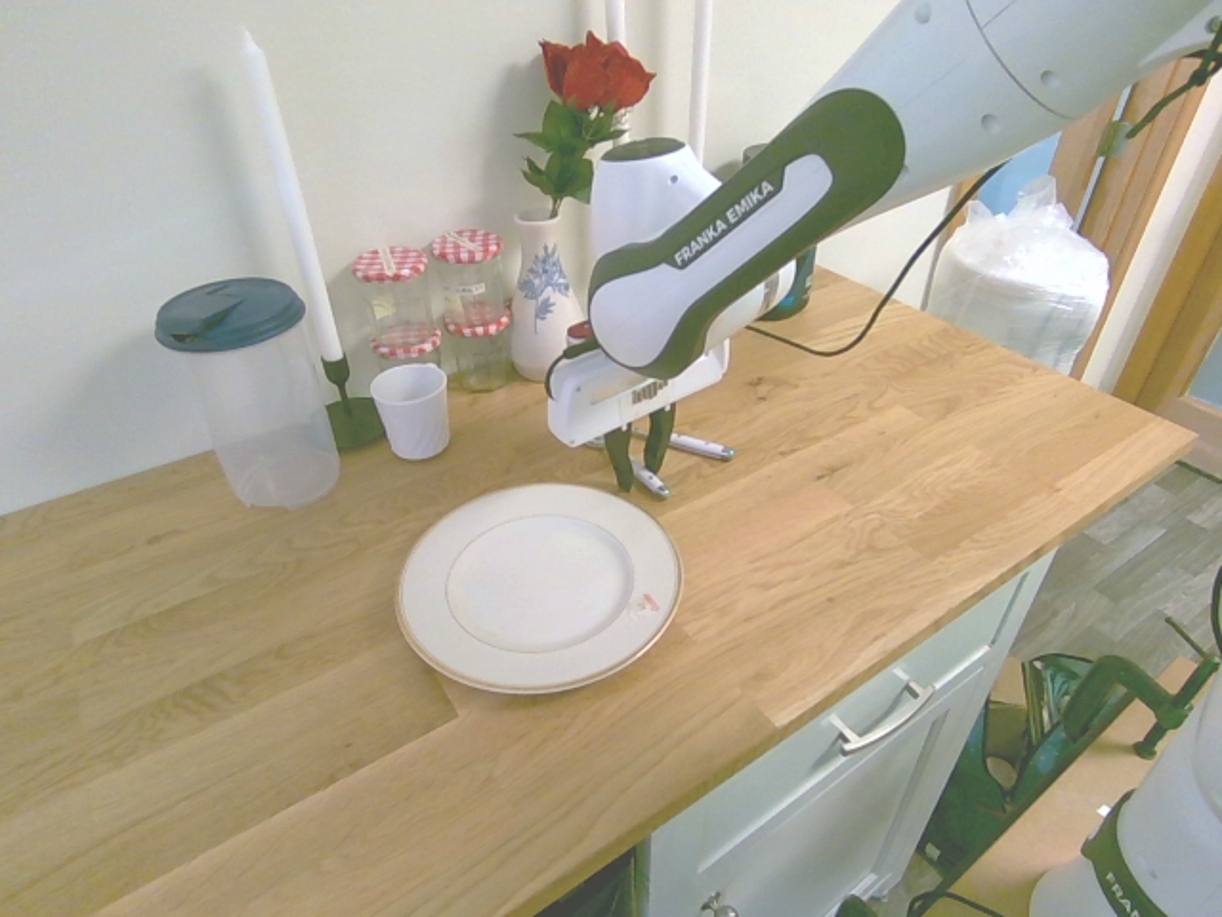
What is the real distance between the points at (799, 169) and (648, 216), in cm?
19.4
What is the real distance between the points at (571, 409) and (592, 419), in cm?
3.0
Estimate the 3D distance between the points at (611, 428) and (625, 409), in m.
0.026
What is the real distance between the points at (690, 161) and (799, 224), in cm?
18.8
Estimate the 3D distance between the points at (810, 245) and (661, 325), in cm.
11.2
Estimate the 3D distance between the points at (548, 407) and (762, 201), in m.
0.320
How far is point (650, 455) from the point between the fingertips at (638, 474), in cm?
2.4
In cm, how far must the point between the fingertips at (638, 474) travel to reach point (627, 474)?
3.4
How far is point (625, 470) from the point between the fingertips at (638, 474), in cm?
3.9
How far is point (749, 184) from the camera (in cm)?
42.5
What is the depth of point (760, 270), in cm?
44.6
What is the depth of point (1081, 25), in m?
0.327
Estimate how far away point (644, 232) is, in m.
0.590
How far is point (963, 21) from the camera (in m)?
0.356
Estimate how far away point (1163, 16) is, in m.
0.318
